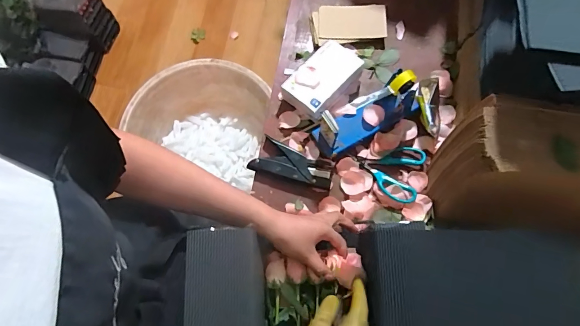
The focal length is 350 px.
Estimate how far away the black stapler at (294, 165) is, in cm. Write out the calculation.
Edge pixels: (248, 162), (330, 189)
Actual size ≈ 15.9 cm
Size in the image = √((330 - 248)² + (189 - 162)²) = 86 px
Distance = focal length × actual size / size in the image = 350 × 15.9 / 86 = 64.7 cm
